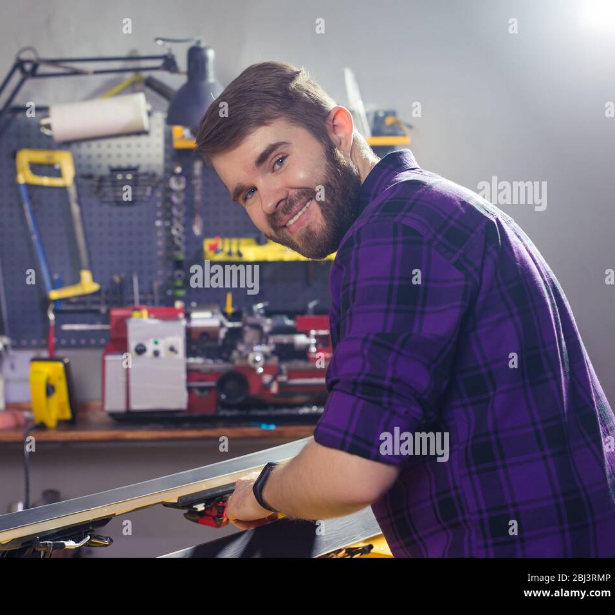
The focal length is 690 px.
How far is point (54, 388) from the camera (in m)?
2.66
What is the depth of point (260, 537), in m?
1.15
